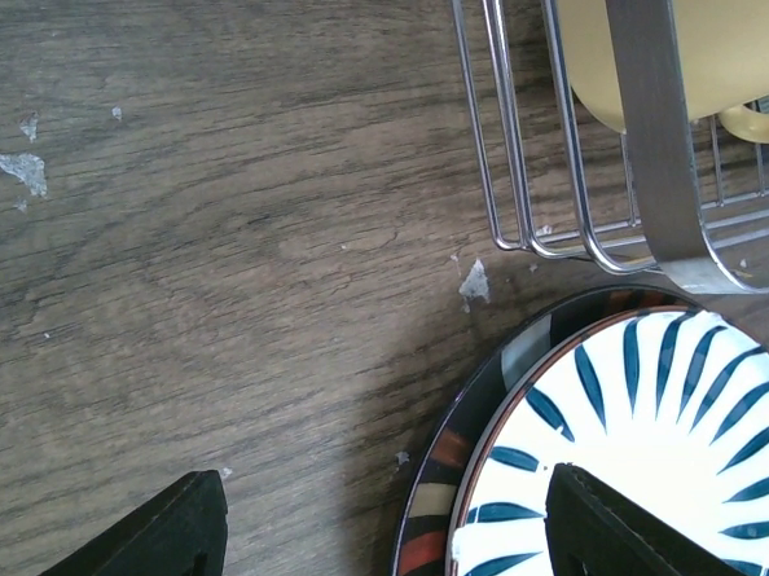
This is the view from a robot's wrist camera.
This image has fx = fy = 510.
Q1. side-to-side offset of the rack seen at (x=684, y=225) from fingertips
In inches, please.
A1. 2.4 inches to the right

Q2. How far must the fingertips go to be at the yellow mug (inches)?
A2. 6.5 inches

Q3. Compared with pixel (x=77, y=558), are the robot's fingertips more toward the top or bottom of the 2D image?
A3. top

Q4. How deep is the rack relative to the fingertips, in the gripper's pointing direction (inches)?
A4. 1.2 inches

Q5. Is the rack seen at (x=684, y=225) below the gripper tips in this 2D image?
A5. no

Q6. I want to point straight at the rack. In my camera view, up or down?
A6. up

